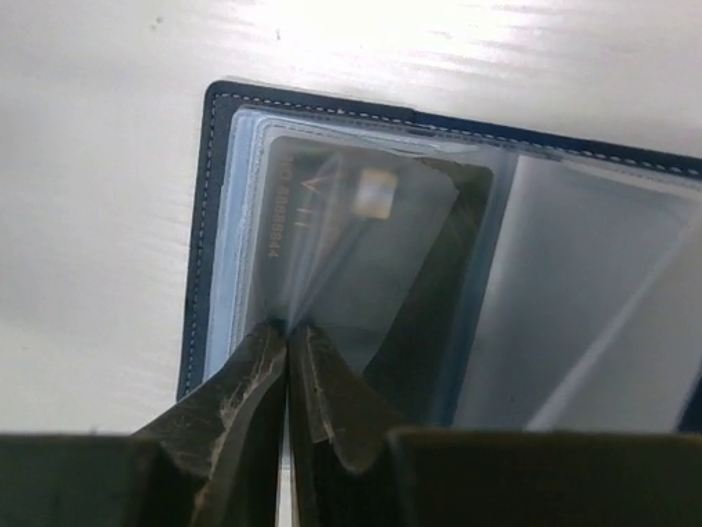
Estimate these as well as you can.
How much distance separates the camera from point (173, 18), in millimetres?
164 mm

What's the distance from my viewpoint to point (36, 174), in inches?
7.3 in

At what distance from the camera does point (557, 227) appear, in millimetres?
157 mm

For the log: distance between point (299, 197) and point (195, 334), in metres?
0.058 m

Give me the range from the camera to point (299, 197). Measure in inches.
6.5 in

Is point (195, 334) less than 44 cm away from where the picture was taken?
Yep

